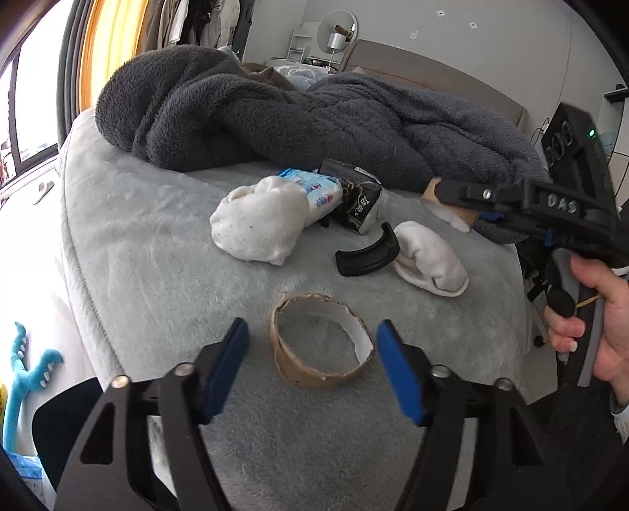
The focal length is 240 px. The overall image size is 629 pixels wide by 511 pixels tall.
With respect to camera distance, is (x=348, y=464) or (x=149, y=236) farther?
(x=149, y=236)

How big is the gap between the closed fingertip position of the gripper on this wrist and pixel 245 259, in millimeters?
63

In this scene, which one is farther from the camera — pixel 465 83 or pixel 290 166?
pixel 465 83

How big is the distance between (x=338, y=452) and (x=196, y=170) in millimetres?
309

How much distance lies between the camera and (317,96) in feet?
1.165

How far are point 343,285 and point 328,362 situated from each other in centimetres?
6.1

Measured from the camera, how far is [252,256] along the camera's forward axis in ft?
0.495

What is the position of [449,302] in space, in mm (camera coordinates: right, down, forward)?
(116, 35, 180)

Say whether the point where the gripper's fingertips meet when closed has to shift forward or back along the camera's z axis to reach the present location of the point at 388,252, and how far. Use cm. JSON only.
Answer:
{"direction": "forward", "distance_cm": 3.7}

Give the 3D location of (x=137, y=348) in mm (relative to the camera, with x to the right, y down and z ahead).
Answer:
(-97, 49, 102)

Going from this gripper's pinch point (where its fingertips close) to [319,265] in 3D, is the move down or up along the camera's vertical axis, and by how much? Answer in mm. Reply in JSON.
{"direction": "up", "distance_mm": 31}

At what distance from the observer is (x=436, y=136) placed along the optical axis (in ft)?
1.186

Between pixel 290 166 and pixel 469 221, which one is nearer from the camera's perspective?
pixel 469 221

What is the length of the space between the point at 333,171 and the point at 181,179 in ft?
0.540

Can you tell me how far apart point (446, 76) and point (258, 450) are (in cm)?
213.4

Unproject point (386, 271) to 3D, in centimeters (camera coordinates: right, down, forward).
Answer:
(6.0, 0.9, 19.1)

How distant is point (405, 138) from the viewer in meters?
0.414

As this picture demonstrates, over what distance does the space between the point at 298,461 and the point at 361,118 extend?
0.424m

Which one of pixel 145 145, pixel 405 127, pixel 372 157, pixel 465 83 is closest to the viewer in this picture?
pixel 145 145

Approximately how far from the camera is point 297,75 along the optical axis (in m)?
0.710

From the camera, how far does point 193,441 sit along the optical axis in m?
0.042

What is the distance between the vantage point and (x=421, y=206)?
0.336 m

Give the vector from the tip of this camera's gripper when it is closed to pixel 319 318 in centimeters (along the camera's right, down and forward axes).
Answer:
(0.4, -0.1, 0.9)

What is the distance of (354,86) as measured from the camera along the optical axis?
40.4 centimetres

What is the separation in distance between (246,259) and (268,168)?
0.655 feet

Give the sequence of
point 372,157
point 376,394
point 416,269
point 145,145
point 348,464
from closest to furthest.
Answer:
point 348,464
point 376,394
point 416,269
point 145,145
point 372,157

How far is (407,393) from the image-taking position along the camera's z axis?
7.2cm
